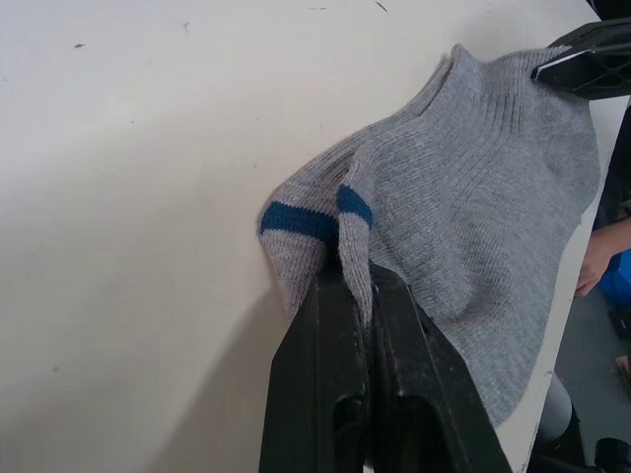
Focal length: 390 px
am i right that pixel (76, 273) is further from camera than pixel (413, 131)
Yes or no?
=> no
Estimate the depth separation of pixel (232, 117) relative to pixel (43, 207).
=> approximately 3.0 centimeters
Would you say pixel (215, 262) or pixel (265, 454) is farther from the camera?
=> pixel (215, 262)
How long would a straight line from pixel (215, 262) to pixel (232, 117) be?
=> approximately 4.3 centimeters
Need depth of pixel (109, 178) from the camera.
=> approximately 8.8 centimeters
